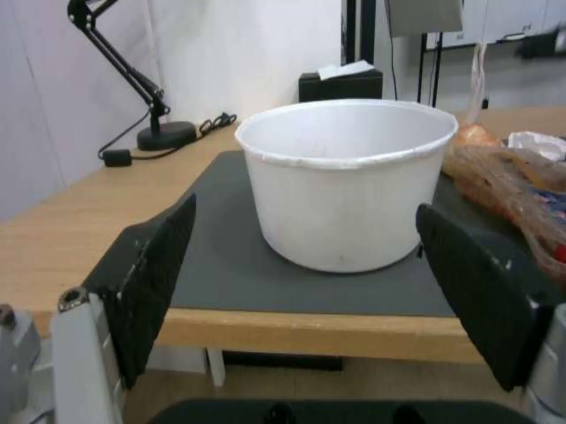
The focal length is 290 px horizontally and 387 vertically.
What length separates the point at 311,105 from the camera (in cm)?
41.1

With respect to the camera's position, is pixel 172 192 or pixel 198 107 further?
pixel 198 107

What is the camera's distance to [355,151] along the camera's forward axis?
0.41m

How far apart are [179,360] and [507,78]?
3.19 m

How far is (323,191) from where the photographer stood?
0.23 m

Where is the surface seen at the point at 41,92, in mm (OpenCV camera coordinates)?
(-775, -291, 910)

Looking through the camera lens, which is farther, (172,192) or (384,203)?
(172,192)

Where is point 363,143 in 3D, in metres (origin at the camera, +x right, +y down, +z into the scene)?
(0.114, -0.073, 0.403)

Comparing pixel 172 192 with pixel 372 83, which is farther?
pixel 372 83

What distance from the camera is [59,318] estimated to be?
0.07 metres

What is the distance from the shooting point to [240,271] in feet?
0.96

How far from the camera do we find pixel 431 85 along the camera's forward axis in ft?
8.67

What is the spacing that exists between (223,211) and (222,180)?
0.10 m

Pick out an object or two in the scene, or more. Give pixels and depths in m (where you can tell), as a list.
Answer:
- bowl [348,188]: 0.225 m
- crumpled tissue [537,143]

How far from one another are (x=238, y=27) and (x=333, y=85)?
13.32 inches

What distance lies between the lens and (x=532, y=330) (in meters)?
0.07

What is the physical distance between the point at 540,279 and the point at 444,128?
0.796 ft

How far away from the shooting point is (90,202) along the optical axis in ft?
1.48
